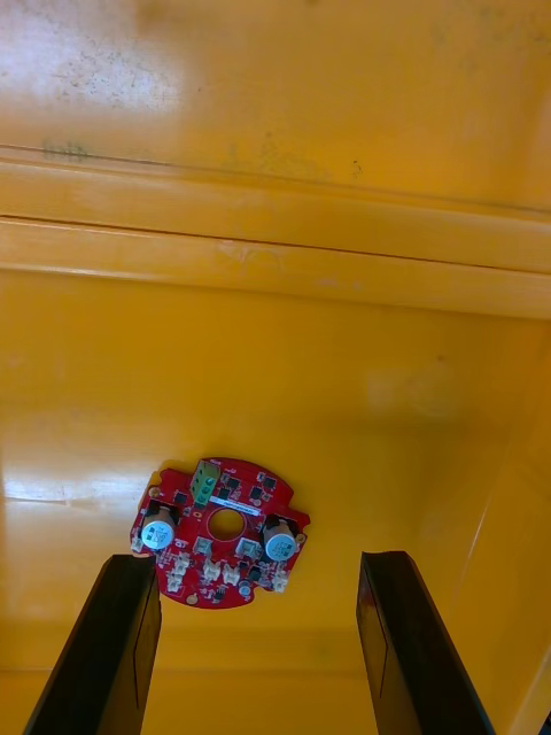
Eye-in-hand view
Let me know the depth of pixel <237, 298>. Give it in cm.
Answer:
20.6 cm
Work out which of pixel <111, 124> and pixel <88, 443> is closer to the camera.
Answer:
pixel <111, 124>
Does pixel <354, 534> appear deeper in the image than pixel <459, 154>?
Answer:
yes
What is the true 3D distance from pixel <111, 124> to pixel <237, 298>, in cm?
Answer:
8.6 cm
does pixel <333, 613> sit closer to the lens than pixel <118, 69> does
Answer:
no
Calculate the distance from pixel <459, 154> to pixel <88, 443>. Give it in cm.
Answer:
21.9 cm
